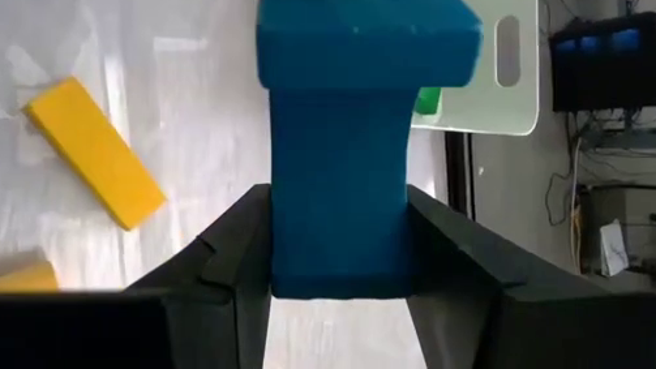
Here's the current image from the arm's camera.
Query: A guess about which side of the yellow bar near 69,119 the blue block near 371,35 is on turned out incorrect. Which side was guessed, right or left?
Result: Left.
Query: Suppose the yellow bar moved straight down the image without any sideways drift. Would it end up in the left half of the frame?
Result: Yes.
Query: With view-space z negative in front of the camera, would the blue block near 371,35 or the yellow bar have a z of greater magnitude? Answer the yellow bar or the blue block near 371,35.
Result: The yellow bar.
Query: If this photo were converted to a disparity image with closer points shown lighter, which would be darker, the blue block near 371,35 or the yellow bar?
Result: The yellow bar.
